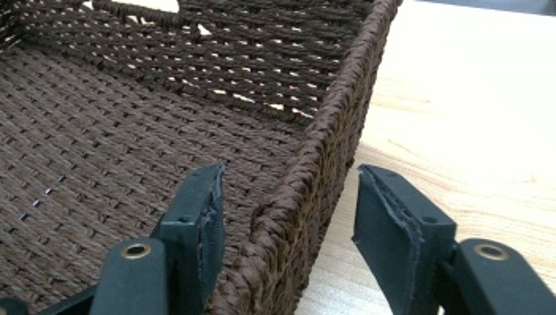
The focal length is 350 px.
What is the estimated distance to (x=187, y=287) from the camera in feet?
0.235

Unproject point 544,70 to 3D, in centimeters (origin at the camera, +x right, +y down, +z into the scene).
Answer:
(23.5, -7.7, 31.7)

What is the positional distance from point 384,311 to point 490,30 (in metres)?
0.318

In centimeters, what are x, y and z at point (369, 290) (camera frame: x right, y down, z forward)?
(5.1, 7.4, 19.2)

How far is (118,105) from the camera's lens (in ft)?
0.927

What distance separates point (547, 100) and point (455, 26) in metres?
0.125

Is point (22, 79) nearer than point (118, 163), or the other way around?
point (118, 163)

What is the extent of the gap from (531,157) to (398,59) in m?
0.142

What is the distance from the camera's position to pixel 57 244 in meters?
0.198

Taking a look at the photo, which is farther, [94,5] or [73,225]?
[94,5]

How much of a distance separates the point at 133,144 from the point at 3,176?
0.093 meters

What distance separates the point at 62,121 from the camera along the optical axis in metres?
0.272

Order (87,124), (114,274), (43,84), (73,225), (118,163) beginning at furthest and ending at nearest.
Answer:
(43,84)
(87,124)
(118,163)
(73,225)
(114,274)

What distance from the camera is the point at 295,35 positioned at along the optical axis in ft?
0.730

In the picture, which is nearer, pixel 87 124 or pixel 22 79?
pixel 87 124

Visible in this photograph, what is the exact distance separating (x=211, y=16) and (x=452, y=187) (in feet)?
0.661

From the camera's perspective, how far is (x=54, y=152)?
249 millimetres

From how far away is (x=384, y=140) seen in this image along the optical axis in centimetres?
26.8

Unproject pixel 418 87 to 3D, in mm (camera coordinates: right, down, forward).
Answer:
(122, -60, 307)

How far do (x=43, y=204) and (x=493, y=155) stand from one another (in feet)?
1.025

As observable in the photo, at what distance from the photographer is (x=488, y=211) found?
8.80 inches

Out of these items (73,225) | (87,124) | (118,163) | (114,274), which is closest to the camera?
(114,274)

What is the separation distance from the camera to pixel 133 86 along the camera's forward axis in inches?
11.62
